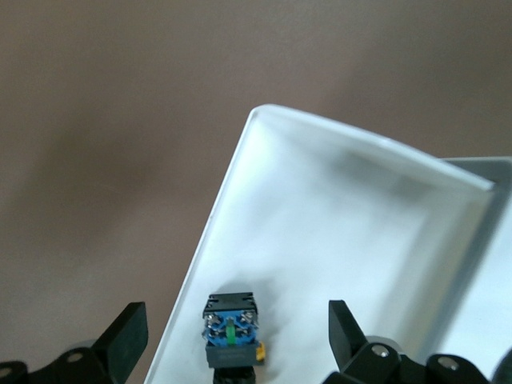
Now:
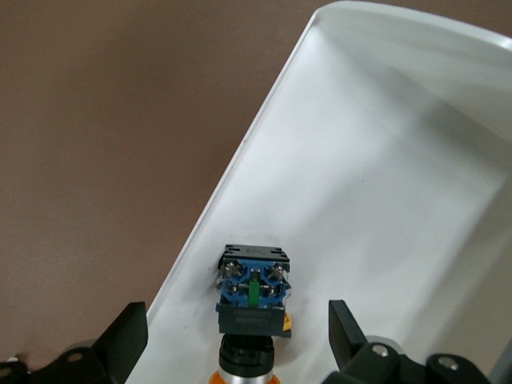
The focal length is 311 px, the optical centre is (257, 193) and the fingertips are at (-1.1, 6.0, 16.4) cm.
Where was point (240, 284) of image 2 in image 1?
[219, 330]
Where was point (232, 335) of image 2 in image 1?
[220, 368]
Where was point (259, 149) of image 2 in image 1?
[224, 219]
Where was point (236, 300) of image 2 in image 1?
[218, 342]
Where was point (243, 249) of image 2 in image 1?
[221, 299]
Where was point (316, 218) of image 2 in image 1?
[278, 265]
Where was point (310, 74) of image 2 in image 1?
[257, 155]
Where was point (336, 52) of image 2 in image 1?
[276, 134]
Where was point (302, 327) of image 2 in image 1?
[275, 353]
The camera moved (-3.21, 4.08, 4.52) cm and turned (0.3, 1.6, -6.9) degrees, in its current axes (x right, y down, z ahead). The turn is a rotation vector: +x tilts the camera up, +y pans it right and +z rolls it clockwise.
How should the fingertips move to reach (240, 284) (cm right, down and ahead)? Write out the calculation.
In image 1: (219, 330)
Lens distortion: small
Without the rotation = (219, 330) rotated by (-0.3, -1.6, 6.9) degrees = (194, 326)
Parallax in x = 194 - 240 = -46 px
Pixels from centre = 194 - 257 = -63 px
Depth = (focal length * move right - pixels from centre * move ahead) / parallax = (311 * (-3.21) - (-63) * 4.52) / (-46) = (-998.31 - (-284.76)) / (-46) = -713.55 / (-46) = 15.5 cm
Right of the camera = (x - centre x) * depth / focal length = (240 - 257) * 15.5 / 311 = -0.8 cm
Down from the camera = (y - centre y) * depth / focal length = (284 - 193) * 15.5 / 311 = 4.5 cm
From the fingertips = (right, down, depth) - fingertips = (-0.8, 4.5, 15.5) - (-1.1, 6.0, 16.4) = (0.3, -1.5, -0.9) cm
Would closing now pinch that exact spot? maybe
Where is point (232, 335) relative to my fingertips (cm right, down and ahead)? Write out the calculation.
In image 1: (220, 368)
Lens distortion: small
Without the rotation = (220, 368) rotated by (-0.3, -1.6, 6.9) degrees = (190, 365)
Parallax in x = 190 - 232 = -42 px
Pixels from centre = 190 - 257 = -67 px
Depth = (focal length * move right - pixels from centre * move ahead) / parallax = (311 * (-3.21) - (-67) * 4.52) / (-42) = (-998.31 - (-302.84)) / (-42) = -695.47 / (-42) = 16.6 cm
Right of the camera = (x - centre x) * depth / focal length = (232 - 257) * 16.6 / 311 = -1.3 cm
Down from the camera = (y - centre y) * depth / focal length = (335 - 193) * 16.6 / 311 = 7.6 cm
From the fingertips = (right, down, depth) - fingertips = (-1.3, 7.6, 16.6) - (-1.1, 6.0, 16.4) = (-0.2, 1.6, 0.2) cm
Would closing now pinch that exact spot? maybe
